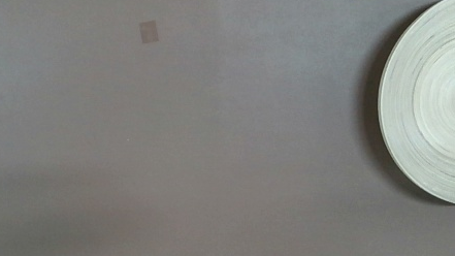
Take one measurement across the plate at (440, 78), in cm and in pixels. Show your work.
Actual size ≈ 26.3 cm
Edges: (438, 3), (438, 197)
Size in the image = 197 - 3 = 194 px
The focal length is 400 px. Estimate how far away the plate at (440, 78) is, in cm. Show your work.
Distance = focal length × actual size / size in the image = 400 × 26.3 / 194 = 54.2 cm
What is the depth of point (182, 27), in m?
0.56
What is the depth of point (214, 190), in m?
0.58
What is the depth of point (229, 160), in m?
0.58
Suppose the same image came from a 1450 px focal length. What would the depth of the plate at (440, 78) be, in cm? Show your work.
Distance = focal length × actual size / size in the image = 1450 × 26.3 / 194 = 196.6 cm
